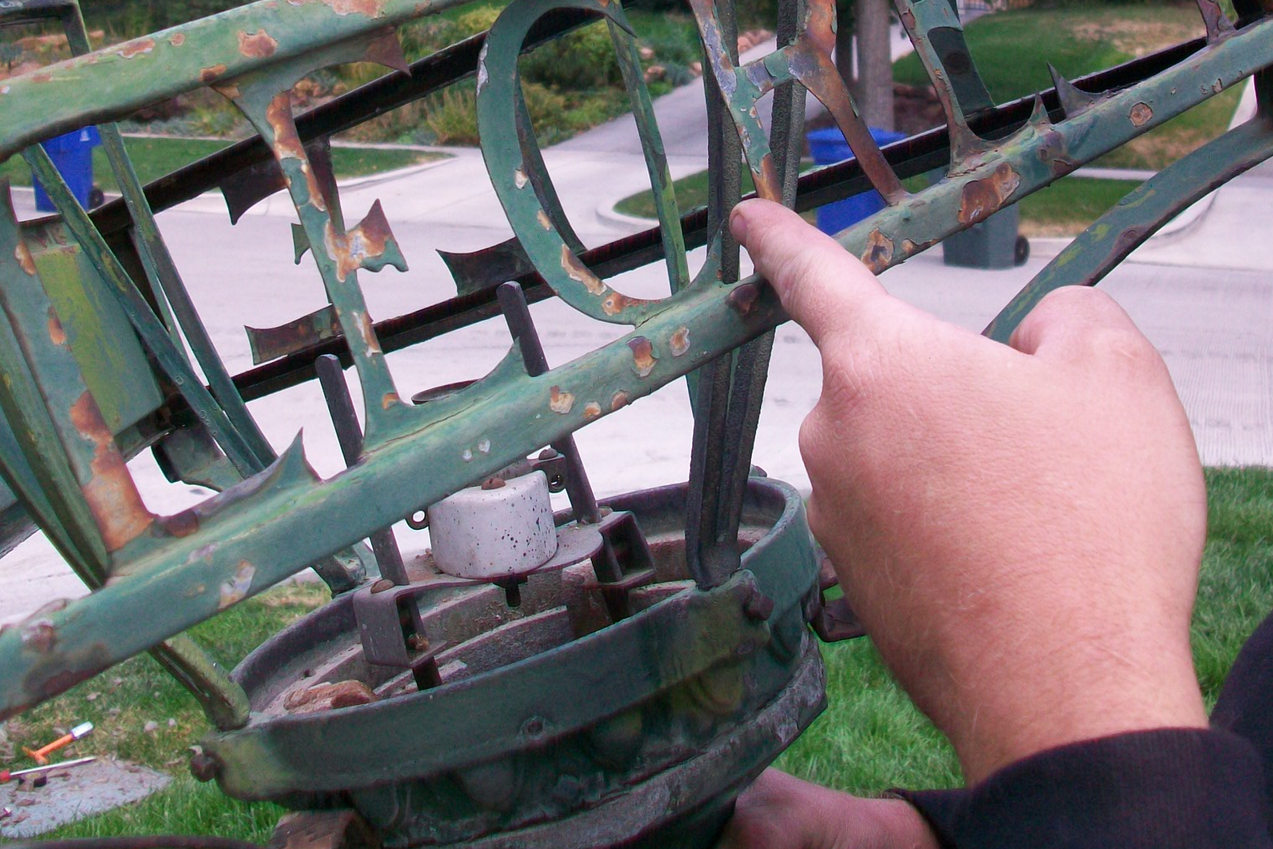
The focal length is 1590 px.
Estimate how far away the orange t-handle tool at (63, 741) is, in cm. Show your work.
Opposite edges: (31, 757), (94, 727)
True size across the view ~ 16.7 cm
Size in pixels = sqrt((94 - 31)**2 + (757 - 727)**2) = 70 px
Depth = focal length * true size / size in pixels = 1590 * 16.7 / 70 = 379.3 cm
